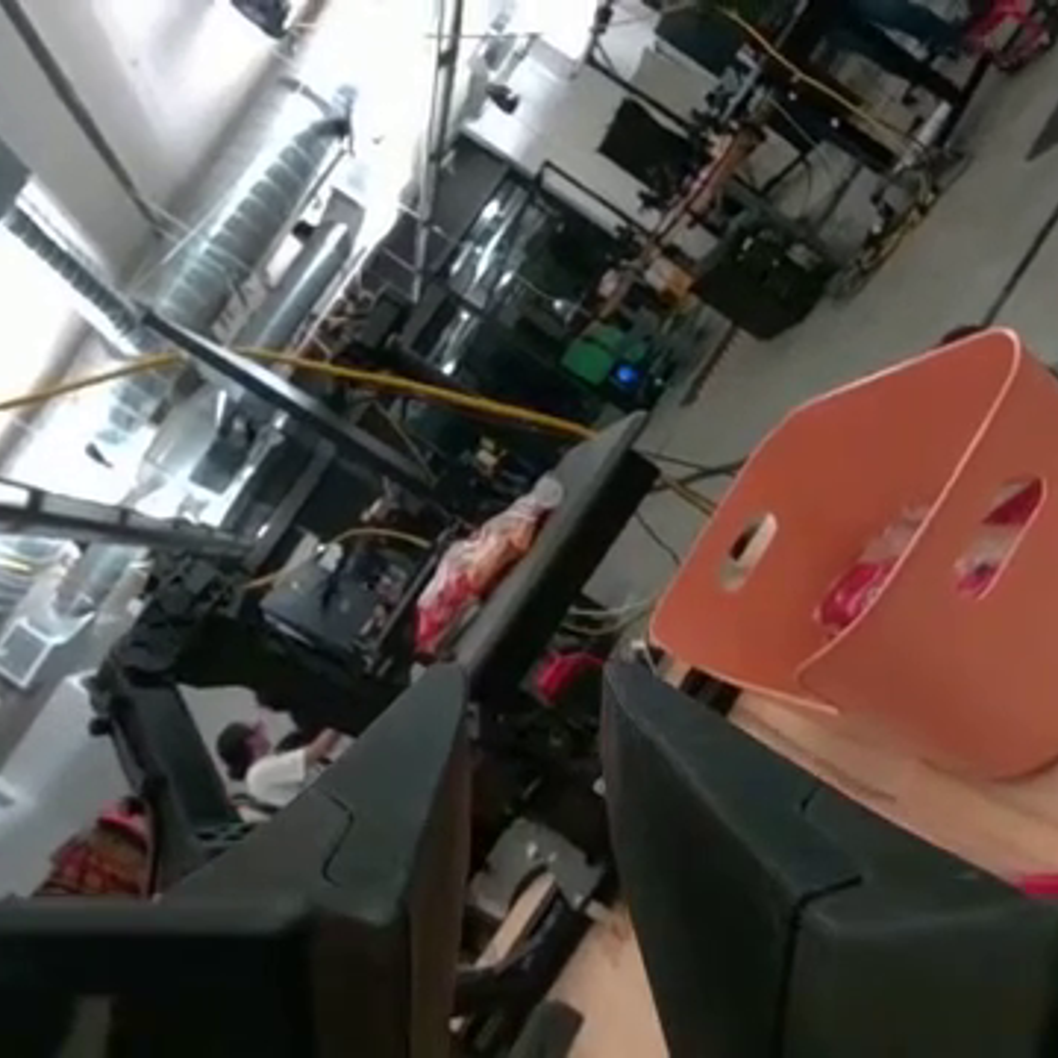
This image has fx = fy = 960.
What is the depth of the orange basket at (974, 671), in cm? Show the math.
True size ≈ 16.5 cm
Edge pixels: (846, 715), (1045, 371)
Size in the image = √((1045 − 846)² + (715 − 371)²) = 397 px
Depth = focal length × true size ÷ size in the image = 960 × 16.5 ÷ 397 = 39.9 cm
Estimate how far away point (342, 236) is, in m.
4.99
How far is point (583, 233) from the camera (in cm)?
510.9
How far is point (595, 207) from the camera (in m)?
5.05
